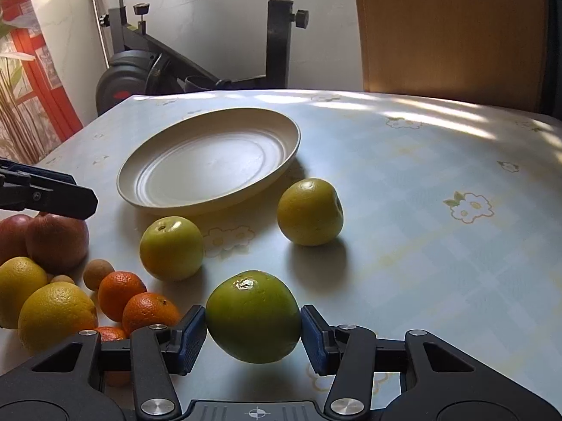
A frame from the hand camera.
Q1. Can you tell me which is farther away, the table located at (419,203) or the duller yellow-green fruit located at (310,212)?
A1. the table

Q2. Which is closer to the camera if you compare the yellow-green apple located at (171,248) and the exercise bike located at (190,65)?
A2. the yellow-green apple

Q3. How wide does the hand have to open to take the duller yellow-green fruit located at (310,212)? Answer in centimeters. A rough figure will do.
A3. approximately 5 cm

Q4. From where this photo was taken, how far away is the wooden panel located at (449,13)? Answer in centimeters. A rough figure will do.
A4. approximately 32 cm

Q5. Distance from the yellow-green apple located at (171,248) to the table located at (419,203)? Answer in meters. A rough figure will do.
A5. approximately 0.20 m

